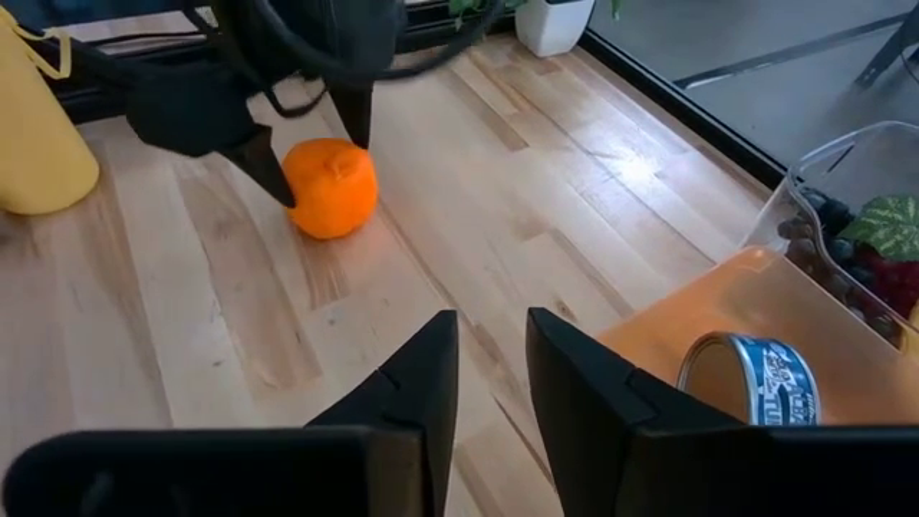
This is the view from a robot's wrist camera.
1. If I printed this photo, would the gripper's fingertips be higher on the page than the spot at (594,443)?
yes
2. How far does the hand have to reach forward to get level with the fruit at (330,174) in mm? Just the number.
234
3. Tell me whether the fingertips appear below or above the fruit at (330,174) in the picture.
below
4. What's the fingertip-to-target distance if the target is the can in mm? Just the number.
188
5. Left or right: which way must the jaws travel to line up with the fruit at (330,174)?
left
